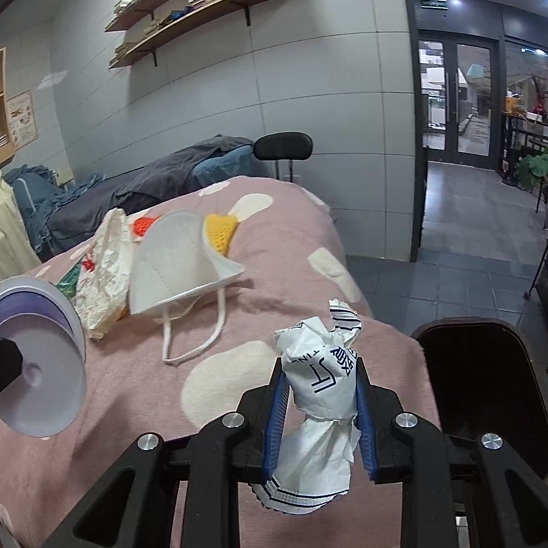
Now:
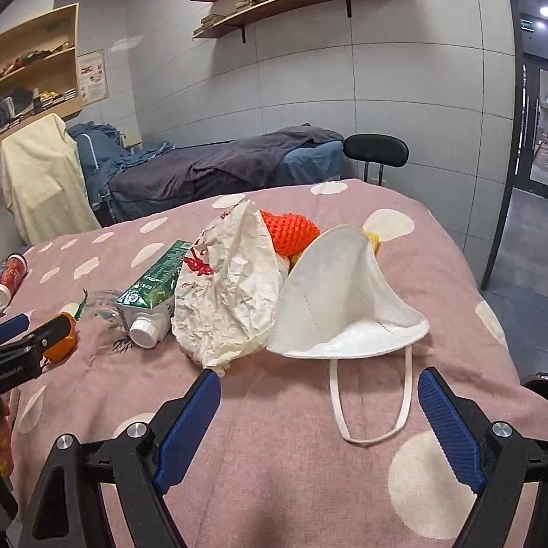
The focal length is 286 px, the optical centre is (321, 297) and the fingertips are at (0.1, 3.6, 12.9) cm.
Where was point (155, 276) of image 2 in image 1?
[66, 281]
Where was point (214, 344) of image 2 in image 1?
[94, 314]
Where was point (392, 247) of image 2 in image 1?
[248, 223]
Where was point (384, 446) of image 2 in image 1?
[188, 363]
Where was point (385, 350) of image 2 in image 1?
[192, 292]
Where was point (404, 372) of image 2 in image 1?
[218, 311]
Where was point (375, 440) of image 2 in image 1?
[181, 358]
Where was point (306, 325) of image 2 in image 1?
[161, 291]
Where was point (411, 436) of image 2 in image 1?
[211, 355]
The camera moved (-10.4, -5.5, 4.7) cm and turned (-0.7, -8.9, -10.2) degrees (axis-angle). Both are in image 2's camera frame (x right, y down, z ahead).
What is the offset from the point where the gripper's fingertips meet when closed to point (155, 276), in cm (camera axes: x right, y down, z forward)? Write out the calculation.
Match in image 1: (66, 281)
Lens distortion: too large to triangulate
Depth by eye ≈ 24.6 cm
Right of the camera ≈ -16.2 cm
Down from the camera ≈ -2.1 cm
Offset = (right, down, depth) - fingertips = (-16.2, -2.1, 24.6) - (0.1, 3.6, 12.9) = (-16.3, -5.7, 11.7) cm
Between the fingers? no
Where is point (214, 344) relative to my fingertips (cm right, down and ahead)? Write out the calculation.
Match in image 1: (94, 314)
Lens distortion: too large to triangulate
Depth by eye ≈ 19.1 cm
Right of the camera ≈ -7.5 cm
Down from the camera ≈ 3.3 cm
Offset = (right, down, depth) - fingertips = (-7.5, 3.3, 19.1) - (0.1, 3.6, 12.9) = (-7.6, -0.3, 6.2) cm
Between the fingers? no
